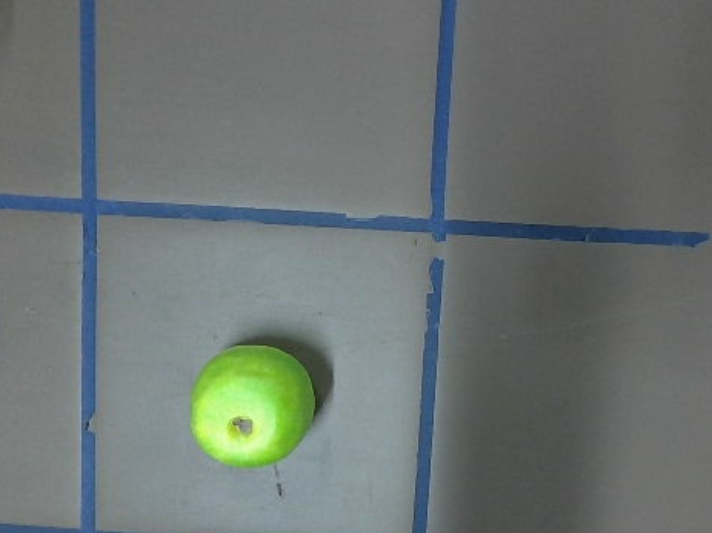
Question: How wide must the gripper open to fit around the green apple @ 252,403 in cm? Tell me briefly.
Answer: The true width of the green apple @ 252,403 is 7.7 centimeters.

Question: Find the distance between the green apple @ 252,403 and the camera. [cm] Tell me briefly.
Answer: The camera sees the green apple @ 252,403 at a depth of 43.8 centimeters.

